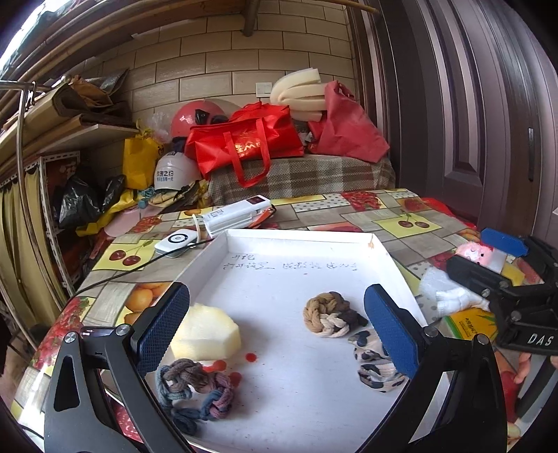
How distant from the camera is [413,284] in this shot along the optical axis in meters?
0.25

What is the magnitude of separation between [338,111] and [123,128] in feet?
2.85

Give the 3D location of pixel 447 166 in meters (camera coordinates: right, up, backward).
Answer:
(0.731, 0.263, -0.668)

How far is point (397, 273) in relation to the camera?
0.22 meters

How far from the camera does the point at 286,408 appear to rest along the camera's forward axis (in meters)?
0.12

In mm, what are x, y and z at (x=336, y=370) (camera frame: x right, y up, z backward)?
(52, -123, -149)

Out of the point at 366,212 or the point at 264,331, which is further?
the point at 366,212

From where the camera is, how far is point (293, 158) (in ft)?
2.52

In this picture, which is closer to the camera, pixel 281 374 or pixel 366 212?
pixel 281 374

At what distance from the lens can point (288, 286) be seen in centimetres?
27.0

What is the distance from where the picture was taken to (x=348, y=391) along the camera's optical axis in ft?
0.42

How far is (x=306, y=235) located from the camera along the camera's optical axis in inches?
13.27

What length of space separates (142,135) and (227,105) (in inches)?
15.71

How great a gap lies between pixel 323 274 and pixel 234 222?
22.6cm

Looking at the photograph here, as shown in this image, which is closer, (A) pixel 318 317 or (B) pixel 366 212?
(A) pixel 318 317

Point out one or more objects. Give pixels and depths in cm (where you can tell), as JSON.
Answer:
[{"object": "small white gadget", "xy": [175, 240], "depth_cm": 38.6}, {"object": "blue-and-mauve braided rope knot", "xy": [193, 390]}, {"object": "leopard-print cloth", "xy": [374, 362], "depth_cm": 13.5}, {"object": "white tray", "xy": [300, 237], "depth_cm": 33.9}]

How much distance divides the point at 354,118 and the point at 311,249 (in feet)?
2.11

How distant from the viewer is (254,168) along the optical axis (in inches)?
28.18
